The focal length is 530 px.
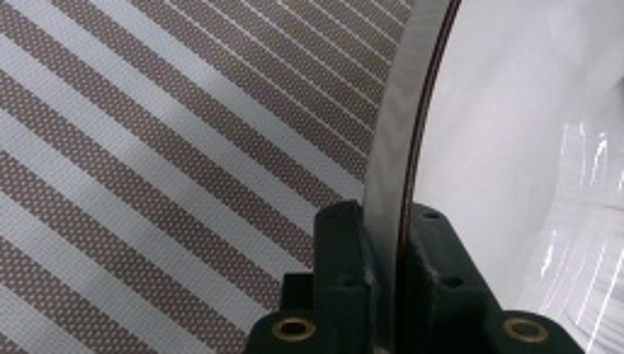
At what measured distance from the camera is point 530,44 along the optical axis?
0.163 meters

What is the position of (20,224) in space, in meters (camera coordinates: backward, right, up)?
(-0.179, -0.098, -0.016)

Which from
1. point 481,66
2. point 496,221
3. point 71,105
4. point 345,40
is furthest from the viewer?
point 345,40

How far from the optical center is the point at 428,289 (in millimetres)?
75

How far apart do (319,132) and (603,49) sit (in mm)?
111

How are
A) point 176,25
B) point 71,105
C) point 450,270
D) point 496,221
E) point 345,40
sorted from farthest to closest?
point 345,40 > point 176,25 > point 71,105 > point 496,221 > point 450,270

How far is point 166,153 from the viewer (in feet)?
0.669

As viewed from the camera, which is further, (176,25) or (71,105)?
(176,25)

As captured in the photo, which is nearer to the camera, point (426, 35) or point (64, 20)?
point (426, 35)

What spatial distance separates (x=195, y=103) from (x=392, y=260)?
150 mm

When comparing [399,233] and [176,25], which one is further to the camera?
[176,25]

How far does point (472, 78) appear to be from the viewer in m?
0.144

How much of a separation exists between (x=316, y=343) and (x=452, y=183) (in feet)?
0.318

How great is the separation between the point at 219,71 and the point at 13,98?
77 millimetres

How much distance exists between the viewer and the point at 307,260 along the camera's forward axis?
7.98 inches

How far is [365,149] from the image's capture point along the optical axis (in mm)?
231

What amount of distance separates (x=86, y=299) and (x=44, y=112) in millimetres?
71

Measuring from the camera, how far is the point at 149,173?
0.199m

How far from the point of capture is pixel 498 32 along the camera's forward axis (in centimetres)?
14.8

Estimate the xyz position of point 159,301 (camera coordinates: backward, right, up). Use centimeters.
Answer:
(-18.1, -5.3, -4.3)

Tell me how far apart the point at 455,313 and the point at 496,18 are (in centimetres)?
10.0

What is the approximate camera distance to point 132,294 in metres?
0.180

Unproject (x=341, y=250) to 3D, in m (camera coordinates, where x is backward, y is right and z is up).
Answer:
(-0.086, 0.005, -0.012)
